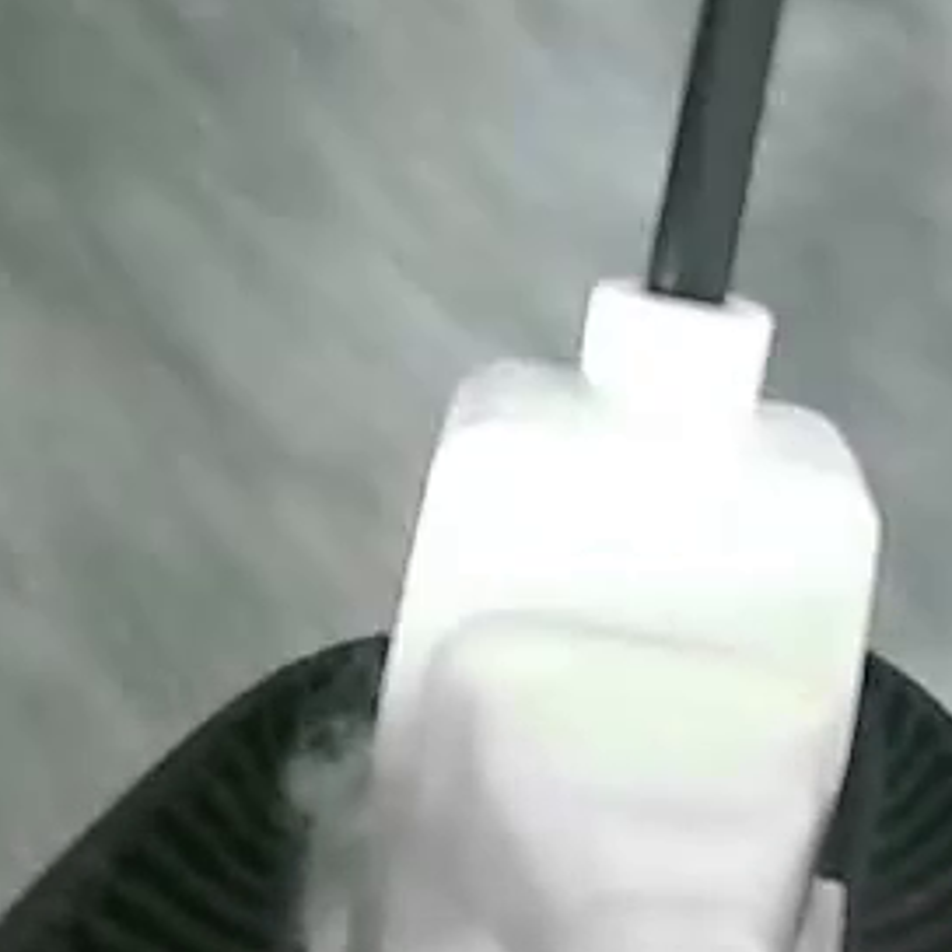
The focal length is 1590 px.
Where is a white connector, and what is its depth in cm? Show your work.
Pixel: (638, 596)
Edge pixels: (382, 695), (846, 762)
Apparent size = √((846 - 382)² + (762 - 695)²) = 469 px
Real size ≈ 3.3 cm
Depth = focal length · real size / apparent size = 1590 · 3.3 / 469 = 11.2 cm
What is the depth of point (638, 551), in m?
0.111
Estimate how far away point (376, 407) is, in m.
0.175
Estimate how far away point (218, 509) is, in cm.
17.9
